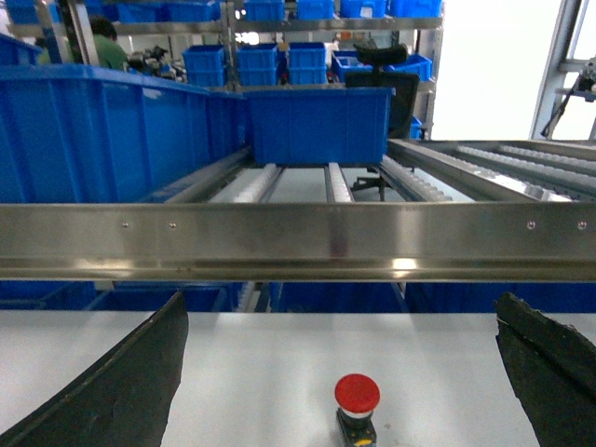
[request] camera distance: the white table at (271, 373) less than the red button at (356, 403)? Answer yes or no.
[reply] no
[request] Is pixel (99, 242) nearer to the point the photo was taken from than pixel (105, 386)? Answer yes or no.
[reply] no
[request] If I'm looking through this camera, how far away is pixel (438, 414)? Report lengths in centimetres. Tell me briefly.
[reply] Somewhere near 37.4cm.
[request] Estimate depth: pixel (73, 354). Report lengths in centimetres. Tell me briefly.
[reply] Roughly 46.0cm.
